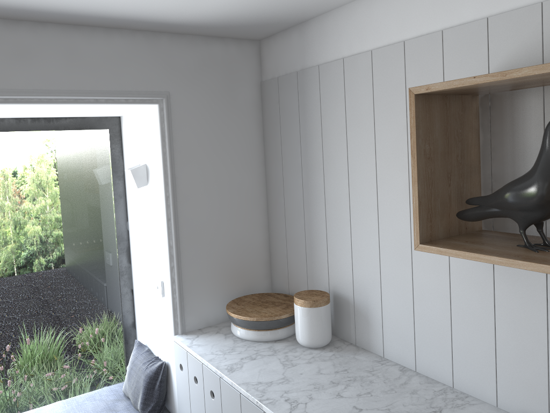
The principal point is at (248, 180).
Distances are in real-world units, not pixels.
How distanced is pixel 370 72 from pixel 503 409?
1210 millimetres

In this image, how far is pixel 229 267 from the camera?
2.37 meters

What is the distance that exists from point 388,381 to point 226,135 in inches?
51.1

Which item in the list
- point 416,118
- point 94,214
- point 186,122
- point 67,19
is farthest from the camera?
point 94,214

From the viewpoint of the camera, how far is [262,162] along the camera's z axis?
2464mm

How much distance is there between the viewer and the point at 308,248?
2217 millimetres

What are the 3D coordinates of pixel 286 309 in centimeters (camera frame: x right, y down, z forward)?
(18, 58, 215)

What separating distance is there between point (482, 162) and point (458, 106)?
0.20 meters

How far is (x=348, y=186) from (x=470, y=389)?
0.84m

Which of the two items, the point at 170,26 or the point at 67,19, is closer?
the point at 67,19

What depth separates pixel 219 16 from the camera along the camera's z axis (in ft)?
6.45

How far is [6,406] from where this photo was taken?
240cm

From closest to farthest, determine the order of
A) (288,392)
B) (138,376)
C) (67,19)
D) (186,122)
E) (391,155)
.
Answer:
(288,392) < (391,155) < (67,19) < (186,122) < (138,376)

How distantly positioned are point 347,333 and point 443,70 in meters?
1.15

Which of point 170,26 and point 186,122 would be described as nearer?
point 170,26

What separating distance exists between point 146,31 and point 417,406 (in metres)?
1.81

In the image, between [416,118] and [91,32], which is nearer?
[416,118]

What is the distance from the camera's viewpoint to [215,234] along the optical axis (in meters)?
2.33

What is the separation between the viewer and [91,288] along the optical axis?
2605 mm

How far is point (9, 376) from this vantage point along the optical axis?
240cm

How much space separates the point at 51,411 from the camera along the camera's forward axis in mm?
2407

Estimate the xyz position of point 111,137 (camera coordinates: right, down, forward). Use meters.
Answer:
(-0.76, -0.24, 2.64)

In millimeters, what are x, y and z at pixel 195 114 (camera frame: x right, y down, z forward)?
(-247, -314, 2256)
